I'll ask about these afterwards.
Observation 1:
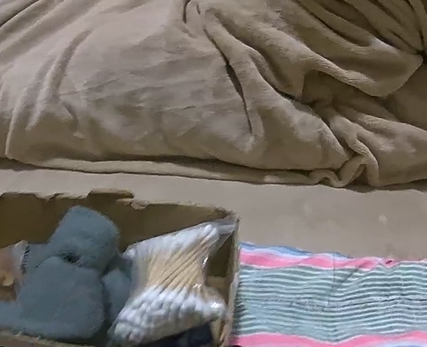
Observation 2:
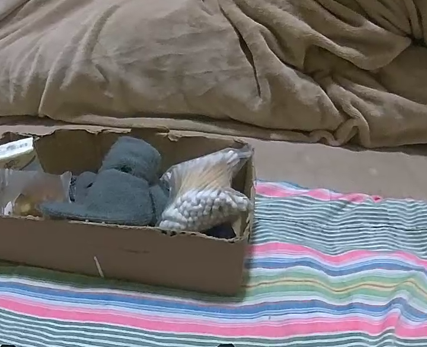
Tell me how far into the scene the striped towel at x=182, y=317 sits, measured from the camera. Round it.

25cm

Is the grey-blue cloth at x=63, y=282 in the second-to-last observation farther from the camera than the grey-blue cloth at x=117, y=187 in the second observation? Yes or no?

No

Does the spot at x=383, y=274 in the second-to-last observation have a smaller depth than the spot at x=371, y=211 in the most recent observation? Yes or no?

Yes

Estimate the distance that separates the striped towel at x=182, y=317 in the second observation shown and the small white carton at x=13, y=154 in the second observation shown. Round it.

21cm

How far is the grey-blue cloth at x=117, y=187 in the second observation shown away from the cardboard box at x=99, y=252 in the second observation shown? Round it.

5cm

